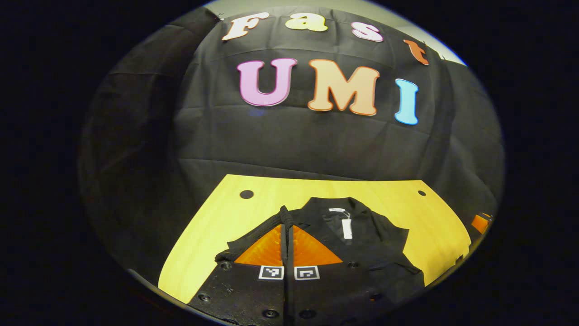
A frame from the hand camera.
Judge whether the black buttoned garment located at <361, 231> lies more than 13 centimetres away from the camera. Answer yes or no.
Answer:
Yes
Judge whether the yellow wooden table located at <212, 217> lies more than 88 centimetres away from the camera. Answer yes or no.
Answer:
No
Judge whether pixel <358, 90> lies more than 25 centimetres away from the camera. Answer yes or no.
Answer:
Yes
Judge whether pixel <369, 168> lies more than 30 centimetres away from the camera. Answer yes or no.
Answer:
Yes
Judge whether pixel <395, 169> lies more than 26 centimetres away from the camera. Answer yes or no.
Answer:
Yes
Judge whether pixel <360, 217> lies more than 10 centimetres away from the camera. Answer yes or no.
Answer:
Yes
